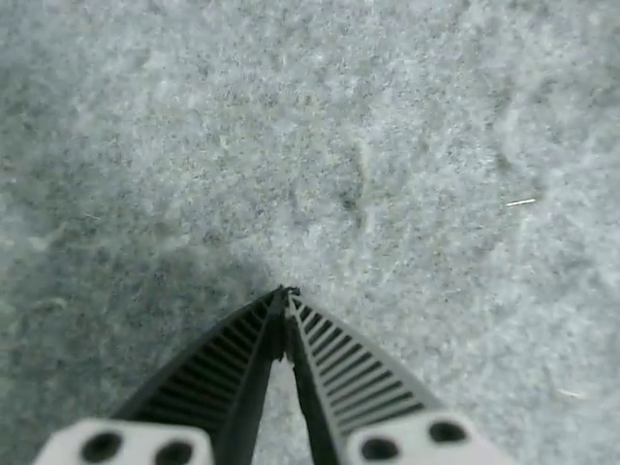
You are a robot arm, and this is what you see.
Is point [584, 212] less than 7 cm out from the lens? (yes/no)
no
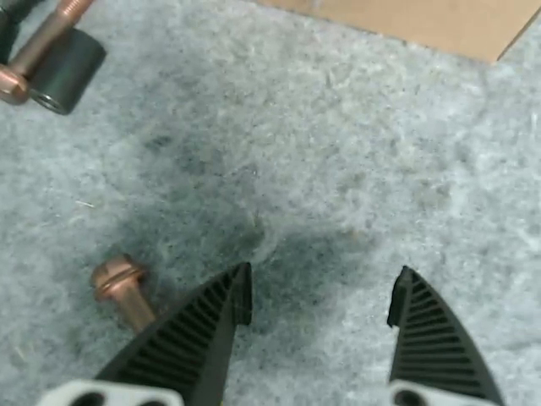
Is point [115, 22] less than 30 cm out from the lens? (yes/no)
yes
